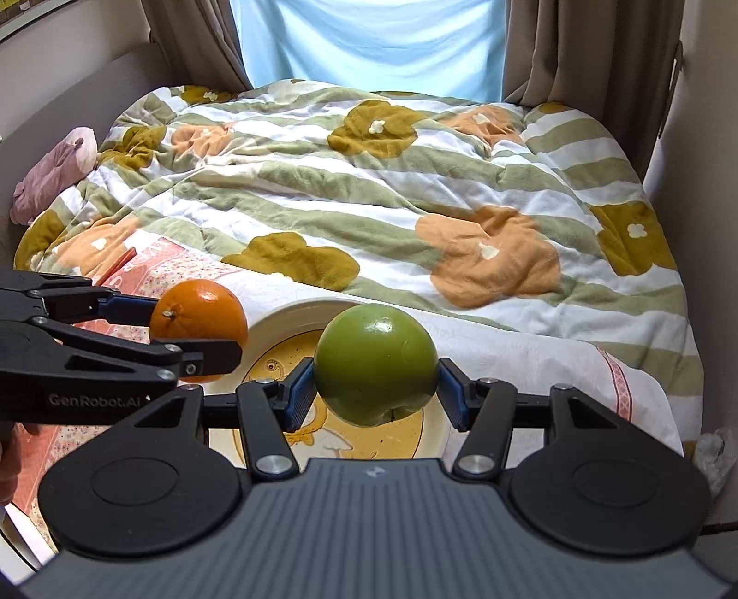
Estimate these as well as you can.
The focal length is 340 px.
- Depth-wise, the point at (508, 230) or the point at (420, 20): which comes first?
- the point at (508, 230)
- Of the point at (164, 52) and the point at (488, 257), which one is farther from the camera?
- the point at (164, 52)
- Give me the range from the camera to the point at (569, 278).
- 55.4 cm
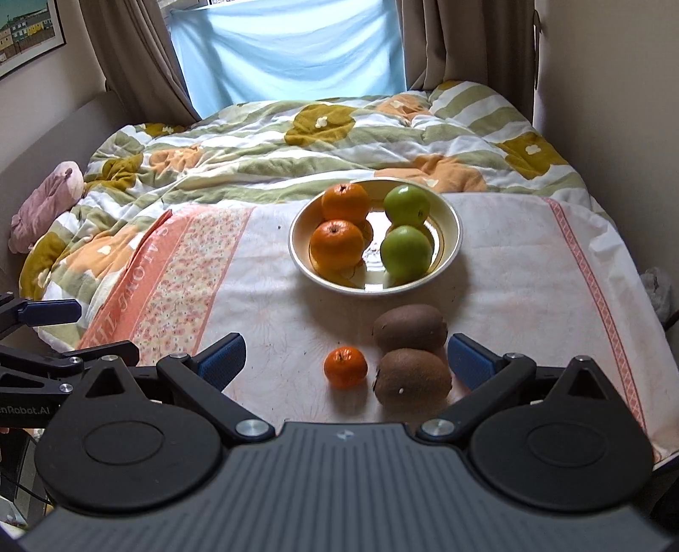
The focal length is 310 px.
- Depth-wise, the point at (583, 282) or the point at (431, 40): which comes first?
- the point at (583, 282)
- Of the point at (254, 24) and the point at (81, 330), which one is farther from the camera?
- the point at (254, 24)
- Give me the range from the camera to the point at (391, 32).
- 121.0 cm
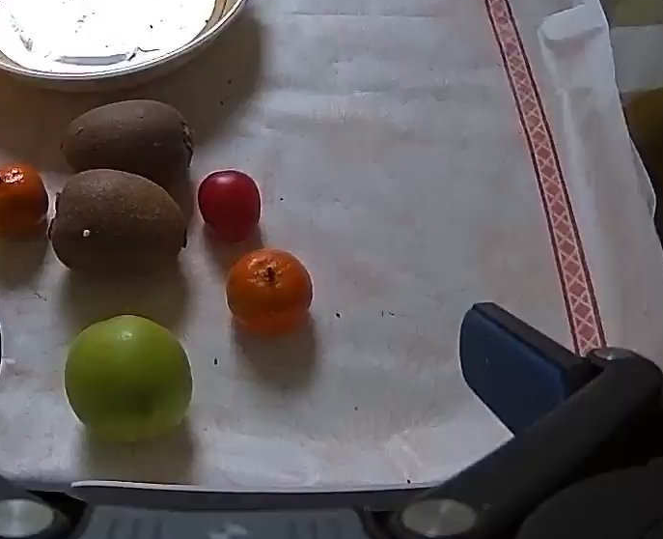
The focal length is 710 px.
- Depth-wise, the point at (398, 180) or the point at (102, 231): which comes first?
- the point at (102, 231)
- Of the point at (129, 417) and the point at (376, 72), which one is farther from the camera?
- the point at (376, 72)
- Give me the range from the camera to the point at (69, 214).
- 31.1 cm
